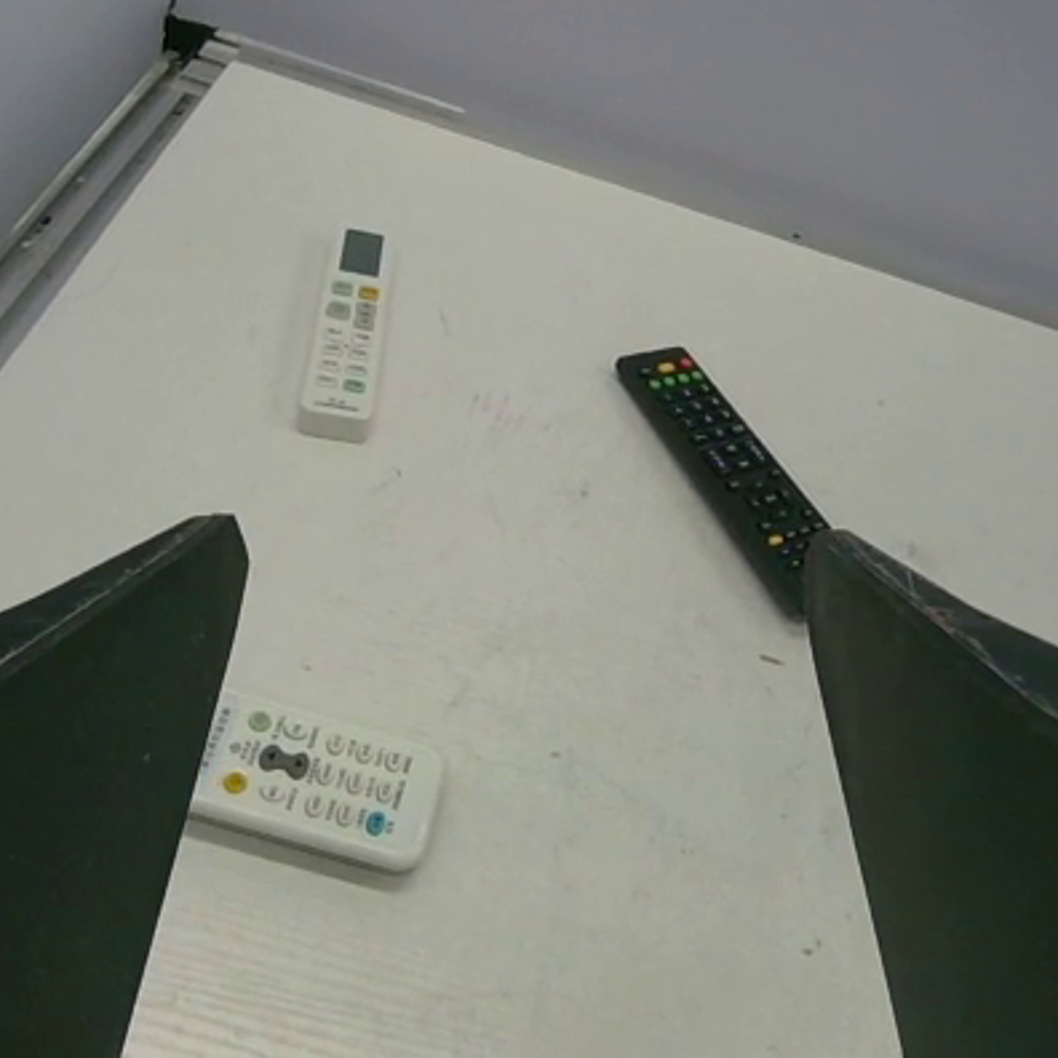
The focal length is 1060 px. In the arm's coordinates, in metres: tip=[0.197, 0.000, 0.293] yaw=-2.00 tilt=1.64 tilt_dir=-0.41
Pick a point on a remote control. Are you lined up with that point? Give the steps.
Remote control: at (332, 789)
Where the gripper would land, going straight down: (308, 1040)
Error right in the image ≈ -0.006 m, after correcting for the viewing angle (in raw pixels, the point is right of the landing spot)
Error up in the image ≈ 0.078 m
Image right, in the arm's axes = (cos(yaw), sin(yaw)) = (cos(-2.00), sin(-2.00)) = (-0.416, -0.909)
Image up, in the arm's axes = (-sin(yaw), cos(yaw)) = (0.909, -0.416)
Move = error right · image right + error up · image up = -0.006 · (-0.416, -0.909) + 0.078 · (0.909, -0.416) = (0.073, -0.027) m
Target = tip + move = (0.197, 0.000) + (0.073, -0.027) = (0.270, -0.027) m
Distance to move = √(0.073² + (-0.027)²) = 0.078 m
Lined up (within 0.02 m)? 0.078 ≥ 0.02, so no
